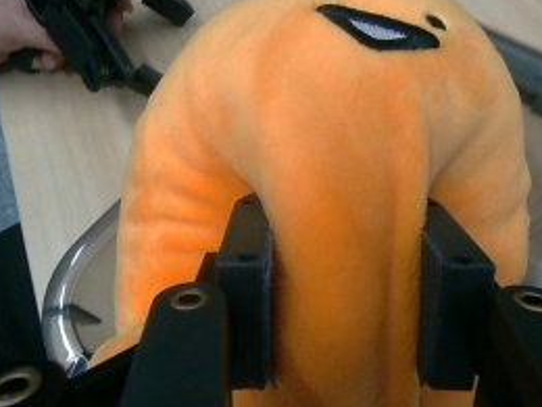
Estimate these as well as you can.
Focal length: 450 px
* **the orange plush toy at <338, 168> distance to camera (m):** 0.083
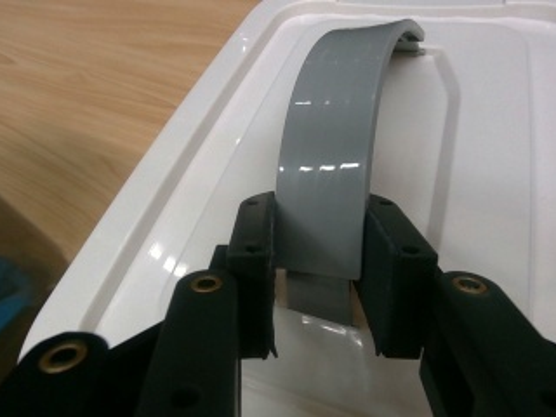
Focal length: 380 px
* **the arched grey handle at <339, 148> distance to camera (m):** 0.101
